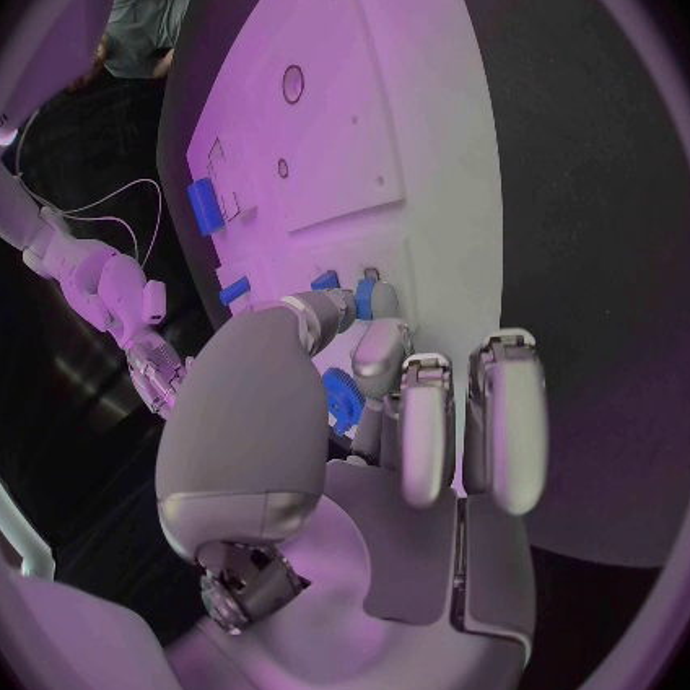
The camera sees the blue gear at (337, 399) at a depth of 0.231 m.
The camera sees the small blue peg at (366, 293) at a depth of 0.128 m.
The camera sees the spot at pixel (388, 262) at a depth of 0.130 m.
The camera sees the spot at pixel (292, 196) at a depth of 0.151 m.
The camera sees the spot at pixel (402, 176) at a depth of 0.104 m.
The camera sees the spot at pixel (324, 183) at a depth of 0.129 m.
